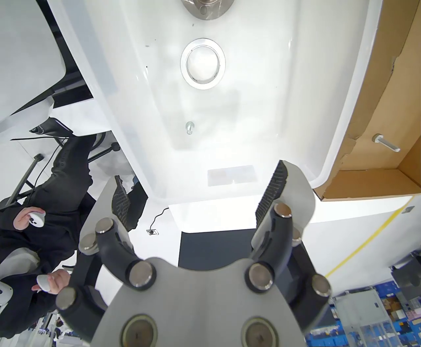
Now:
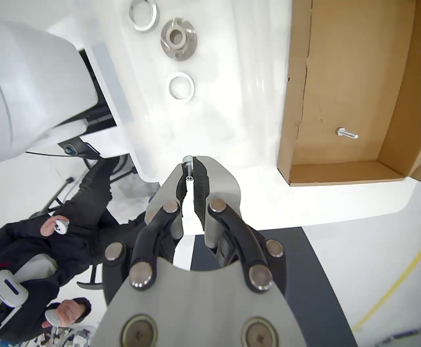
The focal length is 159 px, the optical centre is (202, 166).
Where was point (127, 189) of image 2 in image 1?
[107, 166]
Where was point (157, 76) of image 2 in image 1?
[165, 44]
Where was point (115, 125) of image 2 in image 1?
[91, 97]
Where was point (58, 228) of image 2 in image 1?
[34, 222]
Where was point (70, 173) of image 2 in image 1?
[39, 149]
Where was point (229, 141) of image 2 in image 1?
[254, 142]
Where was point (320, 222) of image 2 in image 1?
[326, 220]
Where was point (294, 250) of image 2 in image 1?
hidden
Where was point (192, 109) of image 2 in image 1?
[213, 98]
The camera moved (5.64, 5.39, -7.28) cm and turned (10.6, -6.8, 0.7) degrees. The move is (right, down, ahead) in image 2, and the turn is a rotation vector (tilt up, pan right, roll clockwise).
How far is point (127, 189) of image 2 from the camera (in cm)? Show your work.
Match in image 1: (107, 166)
Lens distortion: small
With the camera's turn undone = (107, 166) rotated by (-10.6, 6.8, -0.7) degrees = (130, 196)
Disparity in y = 196 - 189 = 7 px, too small to triangulate
Depth ~ 135.4 cm
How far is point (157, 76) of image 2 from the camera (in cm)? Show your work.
Match in image 1: (165, 44)
Lens distortion: small
With the camera's turn undone = (165, 44) rotated by (-10.6, 6.8, -0.7) degrees = (186, 87)
Disparity in x = 186 - 157 = 29 px
Pixels from centre = 186 - 202 = -16 px
Depth = (focal length * move right - pixels from centre * move ahead) / disparity = (159 * 5.64 - (-16) * (-7.28)) / 29 = (896.76 - 116.48) / 29 = 780.28 / 29 = 26.9 cm
